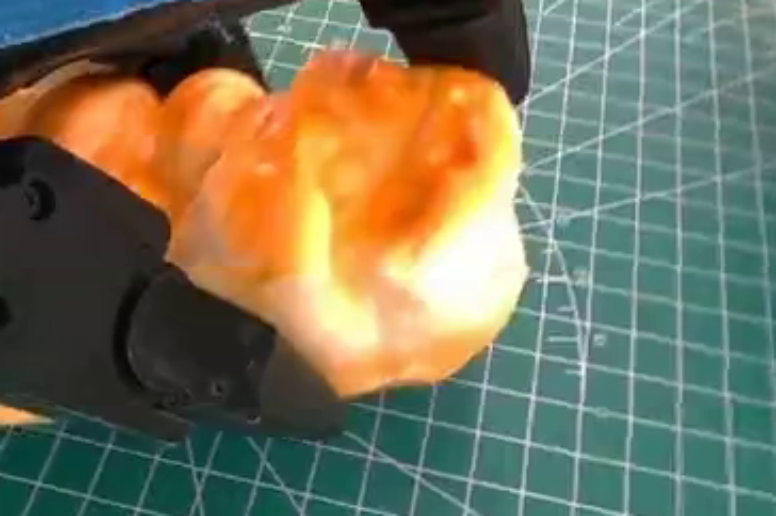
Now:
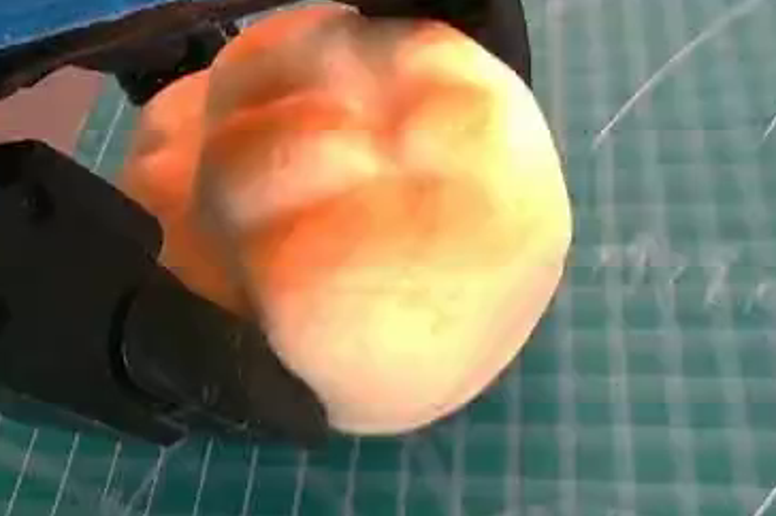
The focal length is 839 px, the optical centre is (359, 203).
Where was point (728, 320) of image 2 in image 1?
hidden
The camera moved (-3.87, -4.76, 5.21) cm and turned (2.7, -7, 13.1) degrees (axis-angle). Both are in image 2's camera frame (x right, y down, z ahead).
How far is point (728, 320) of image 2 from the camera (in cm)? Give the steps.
Match in image 1: hidden, so can't triangulate
Estimated depth ≈ 16.1 cm
